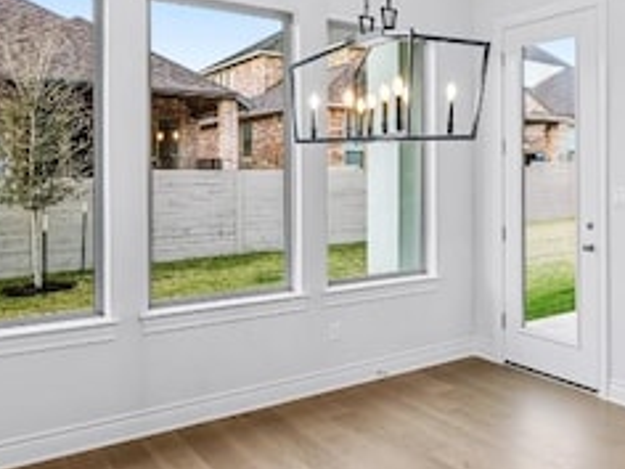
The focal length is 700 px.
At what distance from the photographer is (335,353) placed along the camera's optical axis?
4.75m

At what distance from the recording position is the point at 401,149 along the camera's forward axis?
200 inches

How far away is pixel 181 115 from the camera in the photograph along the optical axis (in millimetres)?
4357

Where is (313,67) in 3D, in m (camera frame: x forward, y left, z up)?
(4.54, -0.05, 1.07)

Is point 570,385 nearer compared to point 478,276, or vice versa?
point 570,385

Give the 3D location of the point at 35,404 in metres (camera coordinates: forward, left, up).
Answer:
(4.03, 1.24, -0.80)

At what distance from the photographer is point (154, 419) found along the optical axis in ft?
14.0

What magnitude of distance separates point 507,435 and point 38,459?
230 cm

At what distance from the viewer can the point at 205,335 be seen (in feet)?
14.3

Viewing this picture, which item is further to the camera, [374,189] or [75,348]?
[374,189]

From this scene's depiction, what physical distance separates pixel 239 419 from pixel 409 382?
1090mm

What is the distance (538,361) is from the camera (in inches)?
183

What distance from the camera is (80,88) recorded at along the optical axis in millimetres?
4141

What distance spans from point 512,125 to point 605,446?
7.51ft

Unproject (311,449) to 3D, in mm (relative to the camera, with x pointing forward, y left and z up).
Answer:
(3810, -51, -1073)

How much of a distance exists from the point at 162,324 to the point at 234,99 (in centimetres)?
136

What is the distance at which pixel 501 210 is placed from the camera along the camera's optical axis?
4908 mm

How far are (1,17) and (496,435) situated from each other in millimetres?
3305

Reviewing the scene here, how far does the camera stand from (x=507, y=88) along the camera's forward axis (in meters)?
4.76

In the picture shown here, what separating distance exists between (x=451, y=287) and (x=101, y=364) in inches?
90.2
